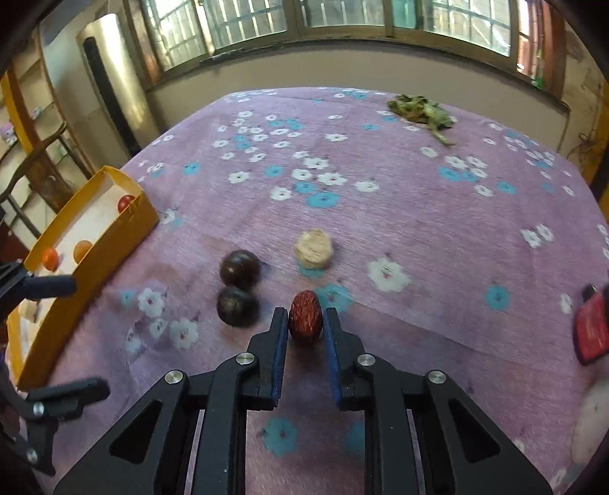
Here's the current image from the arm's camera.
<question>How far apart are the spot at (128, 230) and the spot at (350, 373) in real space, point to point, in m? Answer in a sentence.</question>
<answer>The segment joining the spot at (128, 230) and the spot at (350, 373) has a length of 0.232 m.</answer>
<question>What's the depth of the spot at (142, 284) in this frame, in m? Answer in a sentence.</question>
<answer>The camera's distance to the spot at (142, 284) comes out to 0.168 m.</answer>
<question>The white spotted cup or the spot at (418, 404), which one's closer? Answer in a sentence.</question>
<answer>I don't see a white spotted cup.</answer>
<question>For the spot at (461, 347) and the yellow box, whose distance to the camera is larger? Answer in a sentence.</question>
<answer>Checking the spot at (461, 347) against the yellow box, the farther from the camera turns out to be the yellow box.</answer>
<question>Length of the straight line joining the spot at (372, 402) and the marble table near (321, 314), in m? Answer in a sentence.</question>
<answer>I'd need a view that shows the marble table, and this one doesn't.</answer>
